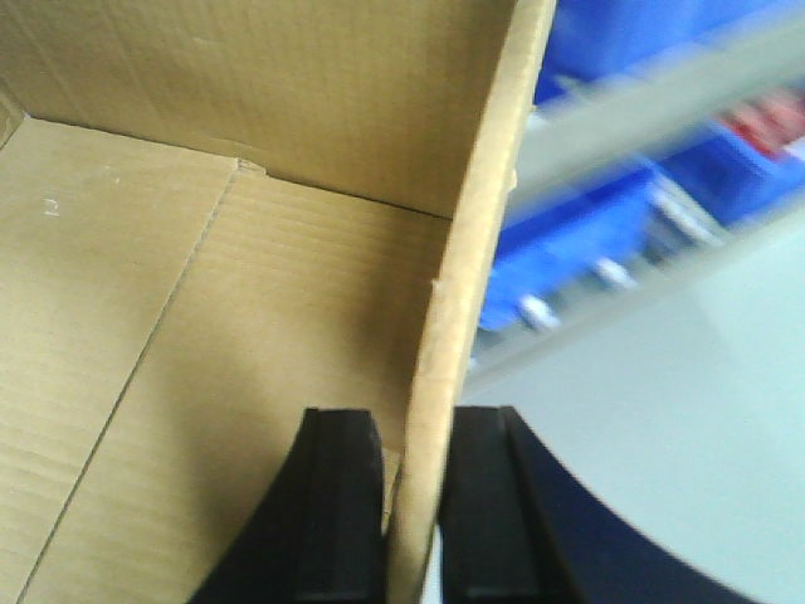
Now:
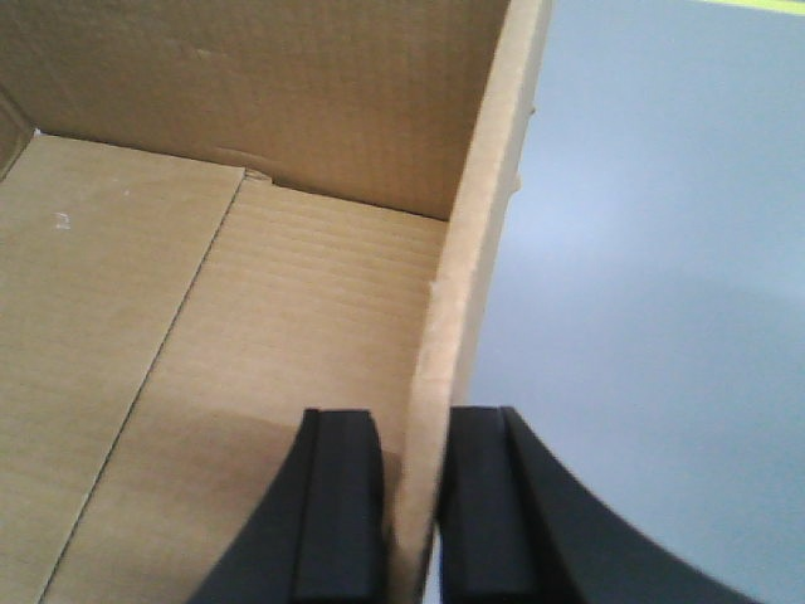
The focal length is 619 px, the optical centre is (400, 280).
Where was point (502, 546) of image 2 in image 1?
on the gripper
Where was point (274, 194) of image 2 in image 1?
[268, 185]
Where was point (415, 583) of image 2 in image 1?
on the gripper
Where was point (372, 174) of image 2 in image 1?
[366, 167]
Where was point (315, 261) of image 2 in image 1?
[304, 257]
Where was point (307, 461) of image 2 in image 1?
on the gripper
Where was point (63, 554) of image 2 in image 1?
[35, 561]
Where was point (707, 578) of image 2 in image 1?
on the gripper
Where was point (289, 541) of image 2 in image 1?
on the gripper
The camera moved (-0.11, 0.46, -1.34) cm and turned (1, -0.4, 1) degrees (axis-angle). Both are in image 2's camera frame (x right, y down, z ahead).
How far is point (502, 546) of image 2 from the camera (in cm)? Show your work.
Match in image 1: it moves with the camera, so can't triangulate
Estimated depth ≈ 8.0 cm
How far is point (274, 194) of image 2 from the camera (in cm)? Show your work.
Match in image 1: (268, 185)
Lens distortion: small
Without the rotation = (268, 185) rotated by (-1, 0.4, -1) degrees = (271, 198)
Disparity in y = 198 − 194 = 4 px, too small to triangulate
Estimated depth ≈ 35.5 cm
